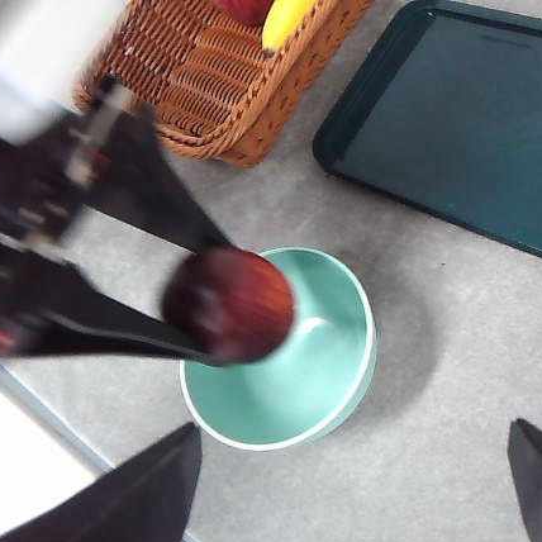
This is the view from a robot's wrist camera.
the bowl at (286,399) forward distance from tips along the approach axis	211mm
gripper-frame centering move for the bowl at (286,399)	left by 44mm / down by 116mm
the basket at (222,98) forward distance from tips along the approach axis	410mm
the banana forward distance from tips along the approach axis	365mm
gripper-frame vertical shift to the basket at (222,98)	up by 58mm
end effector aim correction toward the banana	left by 59mm / up by 103mm
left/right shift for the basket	left by 112mm
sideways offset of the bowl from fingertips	left by 44mm
